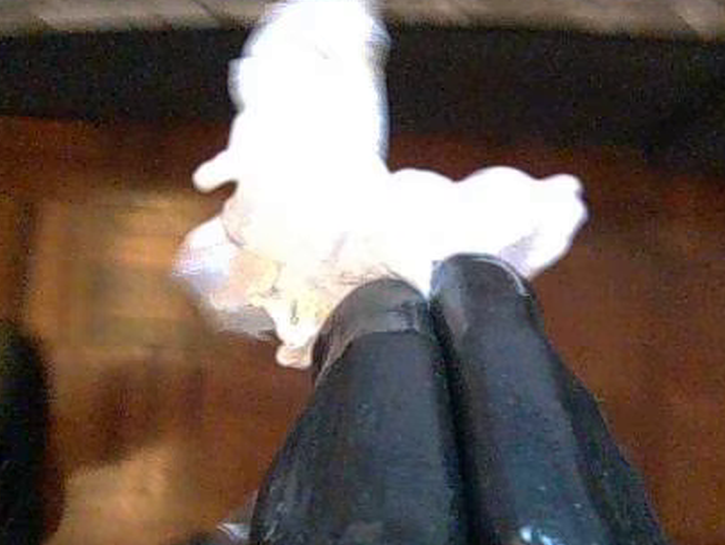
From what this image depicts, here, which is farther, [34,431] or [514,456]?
[34,431]

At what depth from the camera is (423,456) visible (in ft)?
0.193

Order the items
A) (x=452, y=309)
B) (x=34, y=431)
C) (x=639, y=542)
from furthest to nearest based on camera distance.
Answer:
(x=34, y=431) → (x=452, y=309) → (x=639, y=542)

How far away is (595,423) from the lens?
0.066m

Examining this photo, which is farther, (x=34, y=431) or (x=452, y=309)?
(x=34, y=431)

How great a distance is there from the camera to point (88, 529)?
0.664m

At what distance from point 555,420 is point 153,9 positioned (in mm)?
387

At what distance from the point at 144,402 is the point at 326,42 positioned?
0.589 metres

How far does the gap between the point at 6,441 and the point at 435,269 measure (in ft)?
2.125

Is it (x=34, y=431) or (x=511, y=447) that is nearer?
(x=511, y=447)

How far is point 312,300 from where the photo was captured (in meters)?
0.114

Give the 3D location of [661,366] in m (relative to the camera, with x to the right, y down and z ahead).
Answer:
(0.291, 0.092, 0.686)

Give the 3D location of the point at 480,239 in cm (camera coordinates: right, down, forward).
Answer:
(1.8, -0.5, 10.6)

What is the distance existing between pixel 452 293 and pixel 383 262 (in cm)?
2.2

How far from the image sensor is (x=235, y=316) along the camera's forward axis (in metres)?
0.126

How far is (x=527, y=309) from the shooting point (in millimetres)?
80

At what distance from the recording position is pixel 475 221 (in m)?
0.109

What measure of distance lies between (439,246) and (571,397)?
0.041 metres

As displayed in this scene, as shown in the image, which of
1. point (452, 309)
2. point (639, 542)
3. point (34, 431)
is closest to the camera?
point (639, 542)

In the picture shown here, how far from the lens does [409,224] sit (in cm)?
10.7

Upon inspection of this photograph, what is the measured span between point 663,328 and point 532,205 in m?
0.638

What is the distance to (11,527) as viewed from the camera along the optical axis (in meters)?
0.644

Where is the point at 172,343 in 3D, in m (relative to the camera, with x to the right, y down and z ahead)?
(-0.173, 0.065, 0.673)
